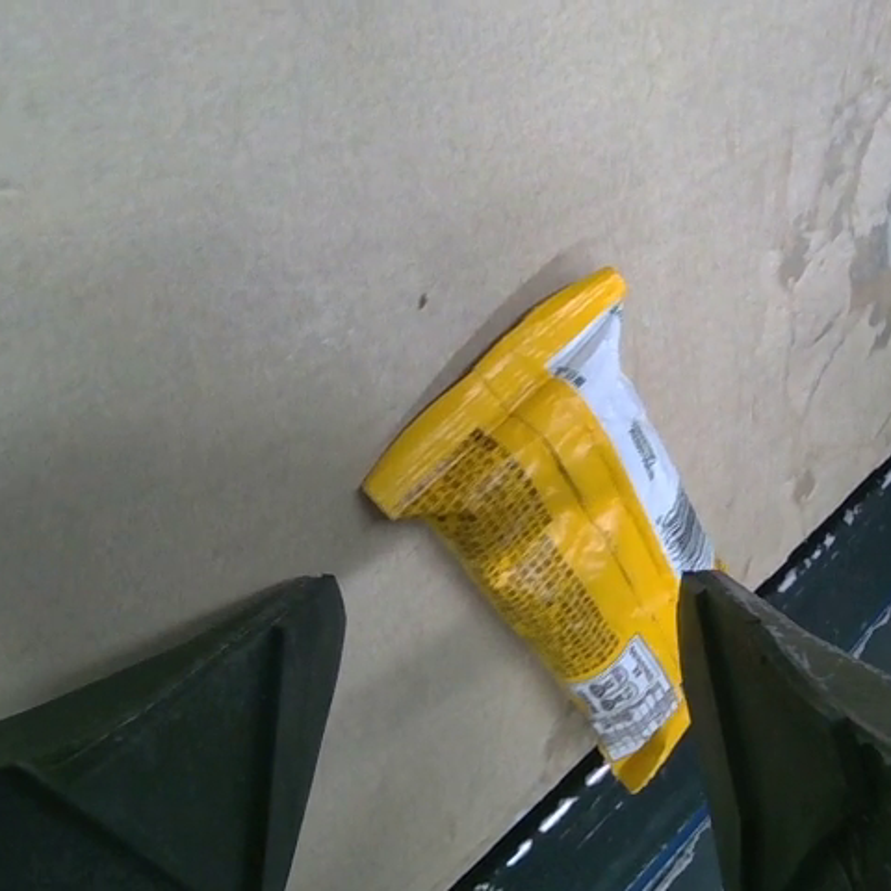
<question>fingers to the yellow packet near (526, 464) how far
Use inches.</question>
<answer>I estimate 0.9 inches.</answer>
